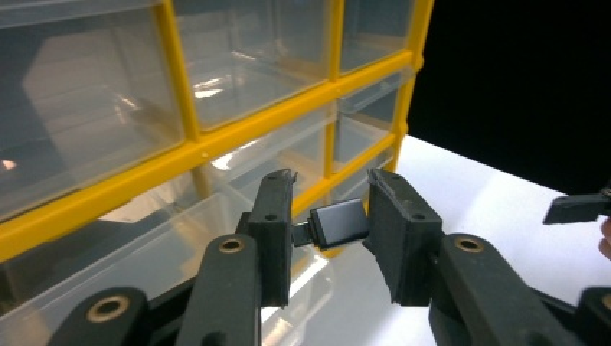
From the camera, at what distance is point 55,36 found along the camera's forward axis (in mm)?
120

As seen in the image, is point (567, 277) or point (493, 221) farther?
point (493, 221)

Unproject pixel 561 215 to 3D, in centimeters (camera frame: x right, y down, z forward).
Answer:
(19.6, 3.2, 23.8)

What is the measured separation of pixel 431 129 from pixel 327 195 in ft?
3.402

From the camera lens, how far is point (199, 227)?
0.164 meters

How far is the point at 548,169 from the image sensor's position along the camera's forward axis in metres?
0.982

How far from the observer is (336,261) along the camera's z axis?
370 mm

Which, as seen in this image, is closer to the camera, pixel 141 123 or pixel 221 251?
pixel 221 251

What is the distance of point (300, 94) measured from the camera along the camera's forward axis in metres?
0.227

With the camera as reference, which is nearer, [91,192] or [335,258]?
[91,192]

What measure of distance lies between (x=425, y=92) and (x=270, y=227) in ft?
4.038

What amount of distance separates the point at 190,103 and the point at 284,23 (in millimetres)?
80

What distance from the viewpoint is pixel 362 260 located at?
37.2 centimetres

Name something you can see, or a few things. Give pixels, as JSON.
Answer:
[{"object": "open drawer", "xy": [144, 265]}]

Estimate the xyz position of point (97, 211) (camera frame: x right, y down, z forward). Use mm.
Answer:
(-96, 18, 143)

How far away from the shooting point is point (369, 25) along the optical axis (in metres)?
0.255

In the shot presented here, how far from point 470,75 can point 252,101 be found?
106.1cm

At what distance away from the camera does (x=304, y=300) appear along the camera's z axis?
0.125m
